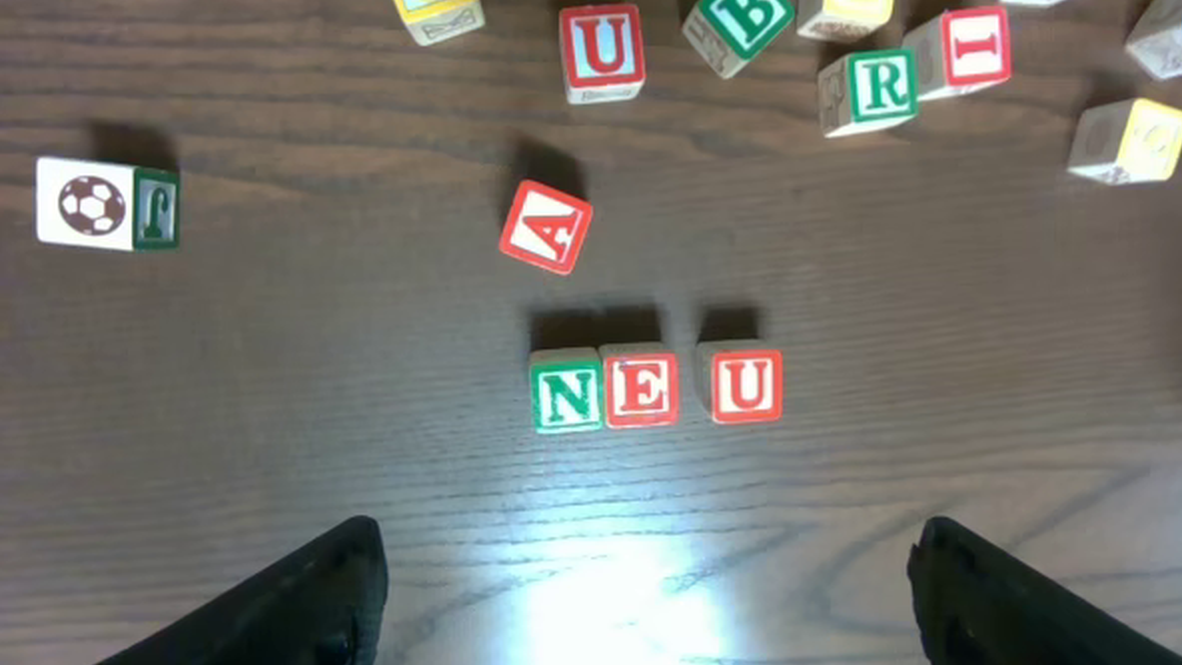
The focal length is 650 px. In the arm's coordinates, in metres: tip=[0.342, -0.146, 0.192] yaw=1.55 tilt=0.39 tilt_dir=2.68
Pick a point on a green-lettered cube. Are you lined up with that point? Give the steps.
Green-lettered cube: pixel (566, 372)
Going straight down, the gripper lands at: (567, 365)
Offset right in the picture ≈ -0.001 m
Offset up in the picture ≈ -0.003 m
Picture right, in the arm's axes = (cos(yaw), sin(yaw)) = (cos(1.55), sin(1.55)) = (0.021, 1.000)
Picture up, in the arm's axes = (-sin(yaw), cos(yaw)) = (-1.000, 0.021)
Move = offset right × picture right + offset up × picture up = -0.001 × (0.021, 1.000) + (-0.003) × (-1.000, 0.021) = (0.003, -0.001) m
New position = tip + move = (0.342, -0.146) + (0.003, -0.001) = (0.345, -0.147) m
Distance to move = √(0.003² + (-0.001)²) = 0.003 m
Lined up (within 0.02 m)? 0.003 < 0.02, so yes
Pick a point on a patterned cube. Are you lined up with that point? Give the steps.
Patterned cube: pixel (1129, 138)
Going straight down, the gripper lands at: (567, 365)
Offset right in the picture ≈ 0.248 m
Offset up in the picture ≈ 0.098 m
Picture right, in the arm's axes = (cos(yaw), sin(yaw)) = (cos(1.55), sin(1.55)) = (0.021, 1.000)
Picture up, in the arm's axes = (-sin(yaw), cos(yaw)) = (-1.000, 0.021)
Move = offset right × picture right + offset up × picture up = 0.248 × (0.021, 1.000) + 0.098 × (-1.000, 0.021) = (-0.093, 0.250) m
New position = tip + move = (0.342, -0.146) + (-0.093, 0.250) = (0.249, 0.104) m
Distance to move = √((-0.093)² + 0.250²) = 0.267 m
Lined up (within 0.02 m)? 0.267 ≥ 0.02, so no
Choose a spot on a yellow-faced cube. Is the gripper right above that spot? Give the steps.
Yellow-faced cube: pixel (424, 2)
Going straight down, the gripper lands at: (567, 365)
Offset right in the picture ≈ -0.053 m
Offset up in the picture ≈ 0.136 m
Picture right, in the arm's axes = (cos(yaw), sin(yaw)) = (cos(1.55), sin(1.55)) = (0.021, 1.000)
Picture up, in the arm's axes = (-sin(yaw), cos(yaw)) = (-1.000, 0.021)
Move = offset right × picture right + offset up × picture up = -0.053 × (0.021, 1.000) + 0.136 × (-1.000, 0.021) = (-0.137, -0.050) m
New position = tip + move = (0.342, -0.146) + (-0.137, -0.050) = (0.205, -0.196) m
Distance to move = √((-0.137)² + (-0.050)²) = 0.146 m
Lined up (within 0.02 m)? 0.146 ≥ 0.02, so no
